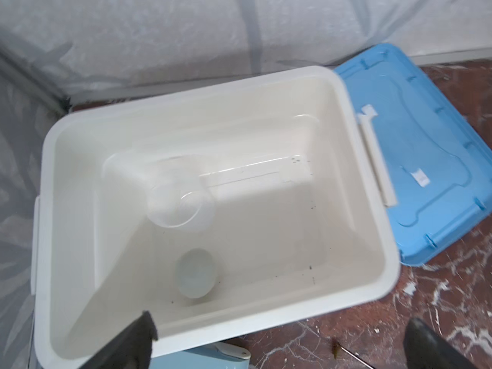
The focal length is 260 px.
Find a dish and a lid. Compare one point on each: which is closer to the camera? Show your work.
Dish: pixel (197, 277), depth ≈ 36.8 cm
Lid: pixel (429, 147), depth ≈ 45.0 cm
Depths: 36.8 < 45.0
Answer: dish
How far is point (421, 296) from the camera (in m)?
0.39
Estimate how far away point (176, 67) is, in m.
0.48
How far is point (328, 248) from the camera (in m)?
0.40
